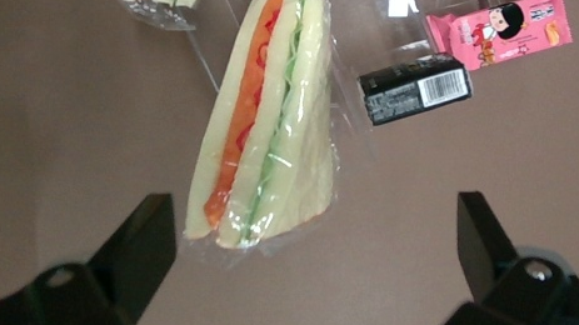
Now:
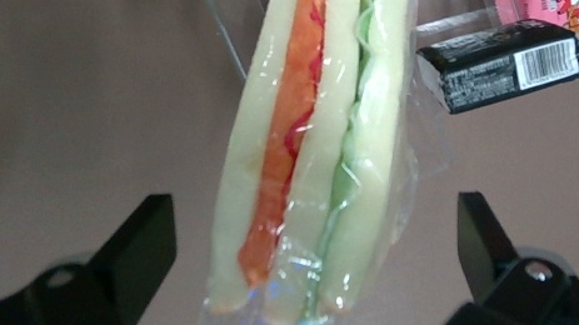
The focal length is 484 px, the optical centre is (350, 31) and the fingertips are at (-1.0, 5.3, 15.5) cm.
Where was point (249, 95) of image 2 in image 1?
[215, 113]
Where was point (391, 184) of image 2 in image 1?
[300, 168]
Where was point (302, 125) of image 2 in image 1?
[246, 131]
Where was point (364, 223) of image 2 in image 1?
[279, 189]
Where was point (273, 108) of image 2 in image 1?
[230, 121]
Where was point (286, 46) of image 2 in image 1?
[240, 82]
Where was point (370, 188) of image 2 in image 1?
[284, 169]
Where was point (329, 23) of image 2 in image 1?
[268, 66]
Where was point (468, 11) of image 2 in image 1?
[412, 43]
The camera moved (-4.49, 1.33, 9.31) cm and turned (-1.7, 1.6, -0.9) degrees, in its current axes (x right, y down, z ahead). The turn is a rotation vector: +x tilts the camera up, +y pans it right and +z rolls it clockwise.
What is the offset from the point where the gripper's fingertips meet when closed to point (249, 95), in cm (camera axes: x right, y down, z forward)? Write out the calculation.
Match in image 1: (215, 113)
Lens distortion: small
Corrected for the turn = (215, 113) rotated by (1.7, -1.6, 0.9) degrees = (200, 97)
Parallax in x = 200 − 249 = -49 px
Pixels from centre = 200 − 350 = -150 px
Depth = (focal length × move right − pixels from centre × move ahead) / parallax = (484 × (-4.49) − (-150) × 9.31) / (-49) = (-2173.16 − (-1396.5)) / (-49) = -776.66 / (-49) = 15.9 cm
Right of the camera = (x − centre x) × depth / focal length = (249 − 350) × 15.9 / 484 = -3.3 cm
Down from the camera = (y − centre y) × depth / focal length = (95 − 31) × 15.9 / 484 = 2.1 cm
Offset = (right, down, depth) − fingertips = (-3.3, 2.1, 15.9) − (-1.0, 5.3, 15.5) = (-2.3, -3.2, 0.4) cm
Between the fingers? no
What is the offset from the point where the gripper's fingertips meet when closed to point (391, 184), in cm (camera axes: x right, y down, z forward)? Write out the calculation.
Match in image 1: (300, 168)
Lens distortion: small
Corrected for the turn = (300, 168) rotated by (1.7, -1.6, 0.9) degrees = (285, 152)
Parallax in x = 285 − 391 = -106 px
Pixels from centre = 285 − 350 = -65 px
Depth = (focal length × move right − pixels from centre × move ahead) / parallax = (484 × (-4.49) − (-65) × 9.31) / (-106) = (-2173.16 − (-605.15)) / (-106) = -1568.01 / (-106) = 14.8 cm
Right of the camera = (x − centre x) × depth / focal length = (391 − 350) × 14.8 / 484 = 1.3 cm
Down from the camera = (y − centre y) × depth / focal length = (184 − 31) × 14.8 / 484 = 4.7 cm
Offset = (right, down, depth) − fingertips = (1.3, 4.7, 14.8) − (-1.0, 5.3, 15.5) = (2.3, -0.6, -0.7) cm
Between the fingers? maybe
